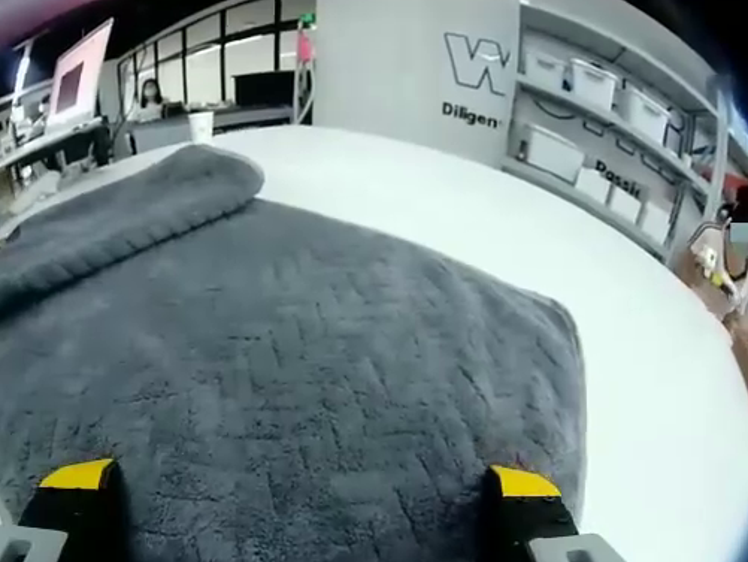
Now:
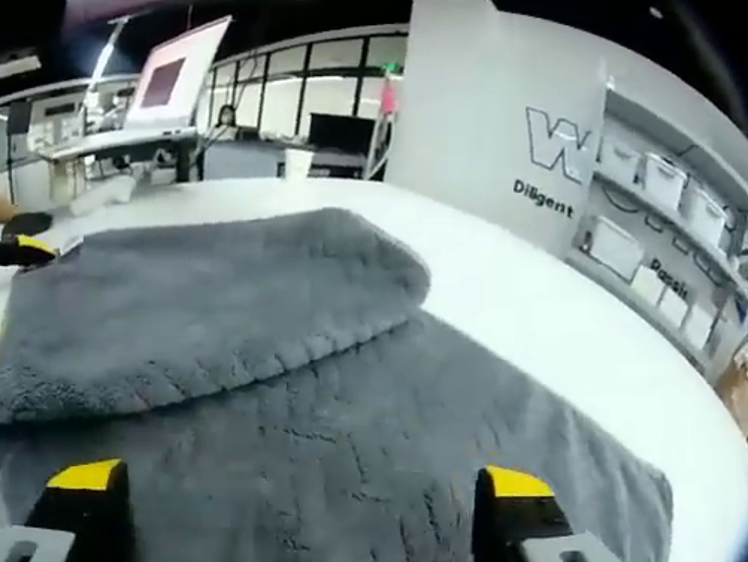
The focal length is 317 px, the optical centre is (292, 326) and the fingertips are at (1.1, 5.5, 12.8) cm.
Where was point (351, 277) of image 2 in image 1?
[199, 188]
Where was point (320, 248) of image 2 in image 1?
[180, 176]
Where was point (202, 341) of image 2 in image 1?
[99, 241]
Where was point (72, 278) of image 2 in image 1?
[15, 249]
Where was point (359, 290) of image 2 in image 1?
[203, 194]
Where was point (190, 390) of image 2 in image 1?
[93, 263]
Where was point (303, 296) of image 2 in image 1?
[166, 208]
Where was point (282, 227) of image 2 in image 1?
[156, 171]
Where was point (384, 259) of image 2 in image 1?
[223, 169]
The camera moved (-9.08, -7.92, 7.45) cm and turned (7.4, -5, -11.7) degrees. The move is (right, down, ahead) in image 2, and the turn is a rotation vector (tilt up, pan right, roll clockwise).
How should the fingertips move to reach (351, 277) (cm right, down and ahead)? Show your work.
In image 1: (199, 188)
Lens distortion: too large to triangulate
Depth by eye ≈ 25.4 cm
Right of the camera ≈ 4.9 cm
Down from the camera ≈ -4.0 cm
Offset = (right, down, depth) - fingertips = (4.9, -4.0, 25.4) - (1.1, 5.5, 12.8) = (3.8, -9.5, 12.6) cm
If I closed now, would that point be between the fingertips? no
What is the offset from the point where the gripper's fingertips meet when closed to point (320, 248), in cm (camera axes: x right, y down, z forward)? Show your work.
In image 1: (180, 176)
Lens distortion: too large to triangulate
Depth by eye ≈ 27.6 cm
Right of the camera = (x - centre x) × depth / focal length = (320 - 292) × 27.6 / 317 = 2.4 cm
Down from the camera = (y - centre y) × depth / focal length = (248 - 326) × 27.6 / 317 = -6.8 cm
Offset = (right, down, depth) - fingertips = (2.4, -6.8, 27.6) - (1.1, 5.5, 12.8) = (1.3, -12.3, 14.8) cm
If I closed now, would that point be between the fingertips? no
